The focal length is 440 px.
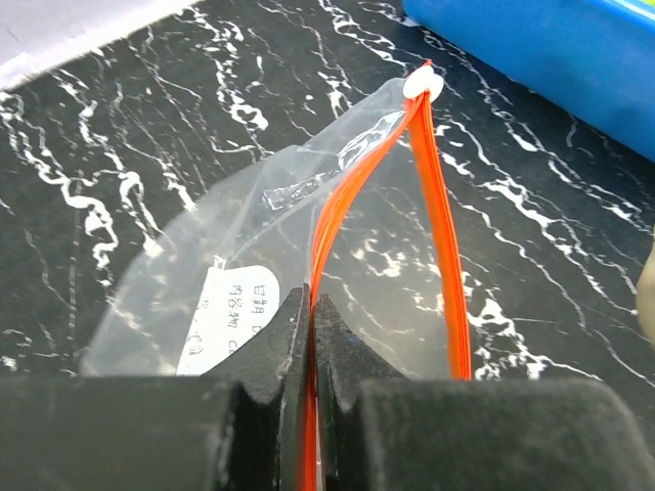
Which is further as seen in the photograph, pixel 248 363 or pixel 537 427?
pixel 248 363

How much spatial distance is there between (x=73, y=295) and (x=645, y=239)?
474 mm

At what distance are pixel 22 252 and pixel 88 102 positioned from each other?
0.17m

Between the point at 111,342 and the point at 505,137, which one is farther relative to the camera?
the point at 505,137

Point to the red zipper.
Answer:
(438, 215)

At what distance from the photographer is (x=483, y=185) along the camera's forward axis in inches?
15.57

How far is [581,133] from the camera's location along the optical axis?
421mm

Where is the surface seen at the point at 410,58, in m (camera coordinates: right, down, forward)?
(0.087, -0.195, 0.463)

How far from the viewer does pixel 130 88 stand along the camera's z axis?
44.4 cm

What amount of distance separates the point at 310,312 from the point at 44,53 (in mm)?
494

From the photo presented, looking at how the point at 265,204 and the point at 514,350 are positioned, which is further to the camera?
the point at 265,204

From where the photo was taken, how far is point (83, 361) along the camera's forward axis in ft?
1.07

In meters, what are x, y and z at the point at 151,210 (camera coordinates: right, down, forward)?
(-0.153, -0.031, 0.382)

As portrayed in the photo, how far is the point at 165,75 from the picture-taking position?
45.3cm

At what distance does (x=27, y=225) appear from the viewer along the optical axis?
375mm

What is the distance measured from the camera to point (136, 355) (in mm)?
335

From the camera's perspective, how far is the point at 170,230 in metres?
0.38

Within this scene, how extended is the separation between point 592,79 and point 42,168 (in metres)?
0.49
